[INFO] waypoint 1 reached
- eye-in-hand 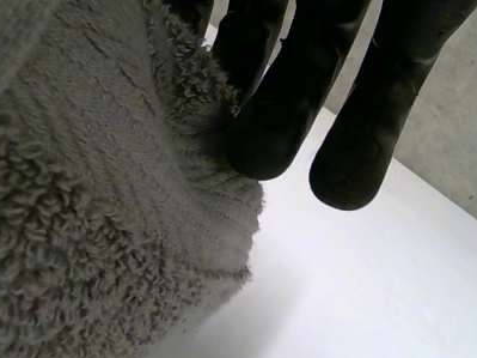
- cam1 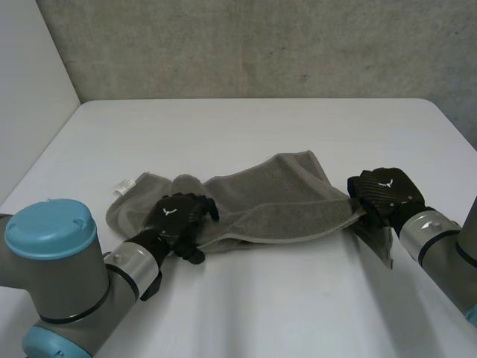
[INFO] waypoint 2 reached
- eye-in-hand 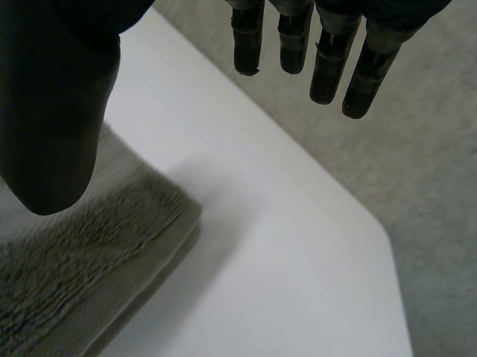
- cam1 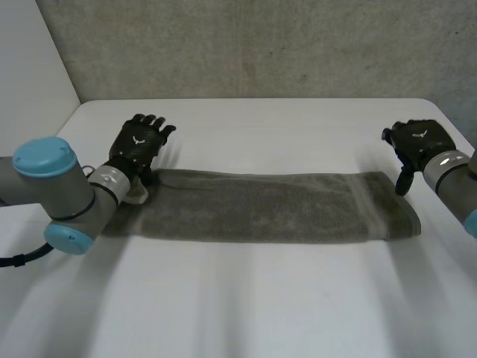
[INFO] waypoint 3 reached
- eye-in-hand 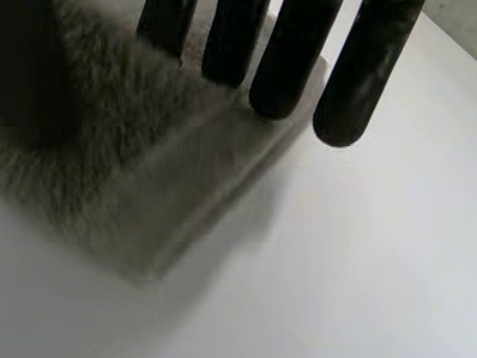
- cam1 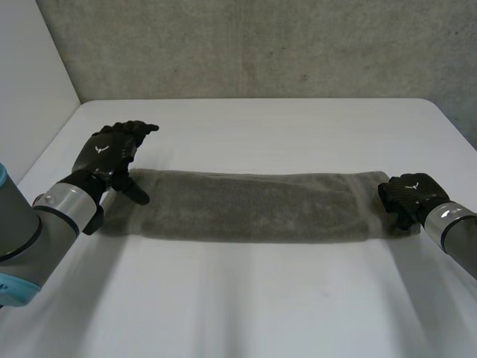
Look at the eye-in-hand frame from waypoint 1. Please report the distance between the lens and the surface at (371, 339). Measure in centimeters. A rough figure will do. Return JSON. {"result_cm": 34}
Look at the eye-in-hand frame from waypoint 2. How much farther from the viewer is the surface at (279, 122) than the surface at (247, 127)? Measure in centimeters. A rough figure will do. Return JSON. {"result_cm": 9}
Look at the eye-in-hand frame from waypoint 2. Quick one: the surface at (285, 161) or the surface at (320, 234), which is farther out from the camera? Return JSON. {"result": "surface at (285, 161)"}
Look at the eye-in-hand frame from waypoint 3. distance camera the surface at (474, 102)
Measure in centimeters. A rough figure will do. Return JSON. {"result_cm": 48}
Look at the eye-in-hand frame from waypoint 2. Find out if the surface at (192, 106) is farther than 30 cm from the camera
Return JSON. {"result": true}
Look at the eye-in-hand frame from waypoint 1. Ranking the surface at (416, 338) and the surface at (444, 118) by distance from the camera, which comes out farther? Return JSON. {"result": "surface at (444, 118)"}
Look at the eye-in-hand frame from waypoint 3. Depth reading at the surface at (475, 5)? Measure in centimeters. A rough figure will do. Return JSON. {"result_cm": 57}
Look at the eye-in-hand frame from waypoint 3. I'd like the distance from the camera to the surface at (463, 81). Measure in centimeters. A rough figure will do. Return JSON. {"result_cm": 51}
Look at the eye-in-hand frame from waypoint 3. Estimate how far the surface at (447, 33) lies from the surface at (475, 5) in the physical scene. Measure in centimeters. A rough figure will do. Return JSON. {"result_cm": 4}
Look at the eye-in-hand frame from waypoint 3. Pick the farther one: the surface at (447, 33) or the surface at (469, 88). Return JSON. {"result": "surface at (447, 33)"}
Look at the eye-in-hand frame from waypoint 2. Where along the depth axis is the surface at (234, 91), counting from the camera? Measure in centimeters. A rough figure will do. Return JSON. {"result_cm": 58}
